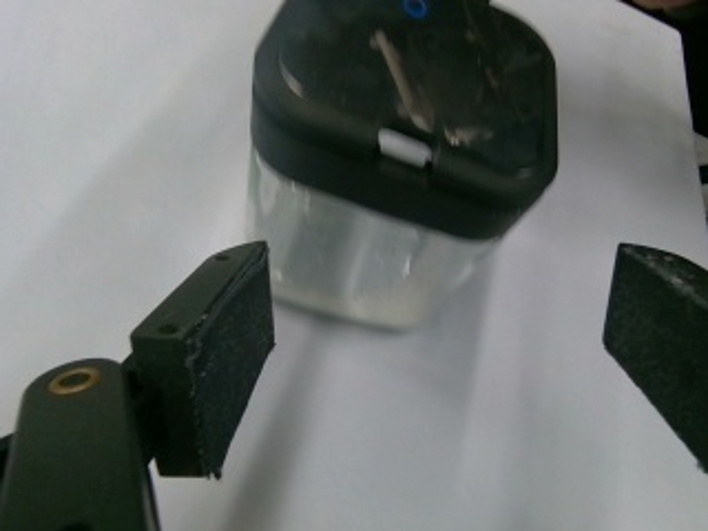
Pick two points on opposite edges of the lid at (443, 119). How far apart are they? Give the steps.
Actual size ≈ 7.6 cm
Edge pixels: (253, 119), (556, 119)
Apparent size = 556 − 253 = 303 px
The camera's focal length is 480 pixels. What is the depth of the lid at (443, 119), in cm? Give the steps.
Depth = focal length × actual size / apparent size = 480 × 7.6 / 303 = 12.0 cm
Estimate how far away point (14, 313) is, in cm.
14.4
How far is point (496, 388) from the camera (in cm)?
17.9
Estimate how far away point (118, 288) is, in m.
0.156
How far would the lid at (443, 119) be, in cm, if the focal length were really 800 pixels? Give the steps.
Depth = focal length × actual size / apparent size = 800 × 7.6 / 303 = 20.1 cm
